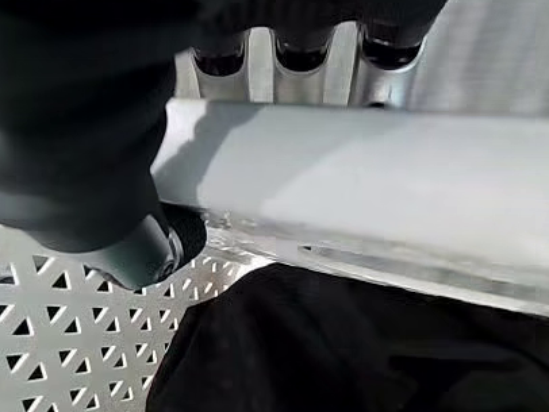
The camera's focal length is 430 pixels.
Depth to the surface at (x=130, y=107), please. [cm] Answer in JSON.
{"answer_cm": 6.2}

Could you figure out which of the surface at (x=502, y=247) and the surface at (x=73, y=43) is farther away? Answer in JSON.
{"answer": "surface at (x=502, y=247)"}

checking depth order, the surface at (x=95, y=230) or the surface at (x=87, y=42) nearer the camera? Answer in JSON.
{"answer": "surface at (x=87, y=42)"}

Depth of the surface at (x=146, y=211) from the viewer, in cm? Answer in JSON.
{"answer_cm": 8.3}

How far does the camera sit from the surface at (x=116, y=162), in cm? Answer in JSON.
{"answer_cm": 6.7}

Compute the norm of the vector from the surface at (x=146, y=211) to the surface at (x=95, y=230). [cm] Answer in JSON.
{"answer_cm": 1.1}

